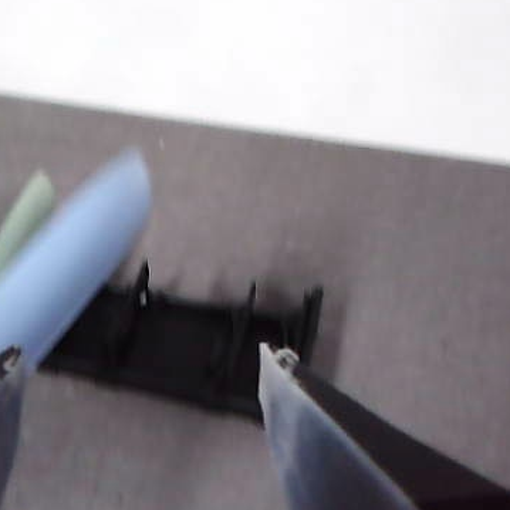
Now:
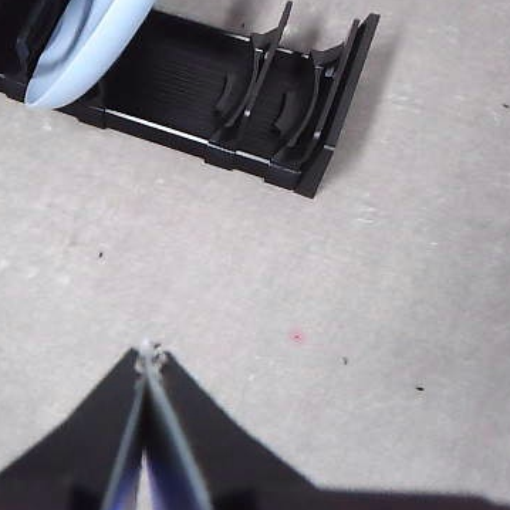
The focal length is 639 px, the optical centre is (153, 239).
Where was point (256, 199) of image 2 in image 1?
[250, 437]
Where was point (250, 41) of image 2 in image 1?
[229, 310]
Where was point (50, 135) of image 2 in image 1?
[72, 396]
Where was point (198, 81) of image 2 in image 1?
[191, 342]
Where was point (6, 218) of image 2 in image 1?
[37, 472]
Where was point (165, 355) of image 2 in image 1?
on the gripper
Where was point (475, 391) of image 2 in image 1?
out of view
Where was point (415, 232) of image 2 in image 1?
hidden
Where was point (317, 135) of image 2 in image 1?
hidden
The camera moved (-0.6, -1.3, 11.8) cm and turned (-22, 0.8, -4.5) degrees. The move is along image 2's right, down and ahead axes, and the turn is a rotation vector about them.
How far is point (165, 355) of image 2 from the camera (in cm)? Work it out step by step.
Same point in image 1: it moves with the camera, so can't triangulate
Depth by eye ≈ 12.9 cm
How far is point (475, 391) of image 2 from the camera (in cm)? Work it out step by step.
Same point in image 1: out of view, so can't triangulate
Depth by eye ≈ 45.2 cm
